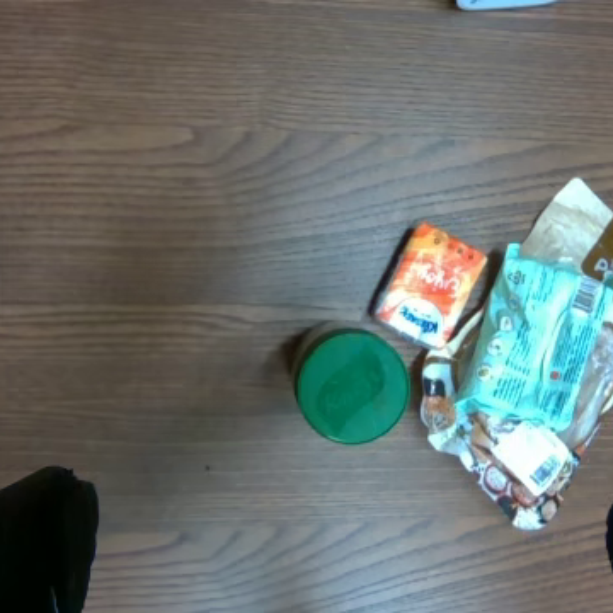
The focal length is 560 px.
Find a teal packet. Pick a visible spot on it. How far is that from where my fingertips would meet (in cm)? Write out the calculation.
Where the fingertips would meet: pixel (342, 504), depth ≈ 9.5 cm
Teal packet: pixel (547, 303), depth ≈ 37.3 cm
Forward = object depth - fingertip depth = 37.3 - 9.5 = 27.8 cm
Right of the fingertips ≈ 13.5 cm
Down from the fingertips ≈ -3.7 cm
Straight-line distance = sqrt(forward^2 + right^2 + down^2) = sqrt(27.8^2 + 13.5^2 + (-3.7)^2) = 31.1 cm
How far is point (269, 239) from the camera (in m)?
0.391
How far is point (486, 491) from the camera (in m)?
0.392
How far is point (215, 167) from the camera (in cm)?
38.4
